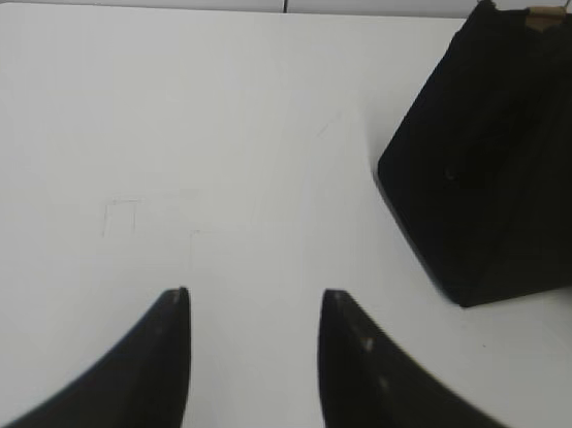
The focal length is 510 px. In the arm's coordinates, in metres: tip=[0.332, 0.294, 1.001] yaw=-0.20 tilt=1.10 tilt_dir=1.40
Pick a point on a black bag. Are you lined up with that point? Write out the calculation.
Black bag: at (488, 154)
Going straight down, the gripper lands: below the picture
Gap right in the picture ≈ 0.164 m
Gap up in the picture ≈ 0.209 m
Picture right, in the arm's axes = (cos(yaw), sin(yaw)) = (cos(-0.20), sin(-0.20)) = (0.980, -0.199)
Picture up, in the arm's axes = (-sin(yaw), cos(yaw)) = (0.199, 0.980)
Move = gap right × picture right + gap up × picture up = 0.164 × (0.980, -0.199) + 0.209 × (0.199, 0.980) = (0.202, 0.172) m
Target = tip + move = (0.332, 0.294) + (0.202, 0.172) = (0.534, 0.466) m
Distance to move = √(0.202² + 0.172²) = 0.265 m
Lined up (within 0.02 m)? 0.265 ≥ 0.02, so no
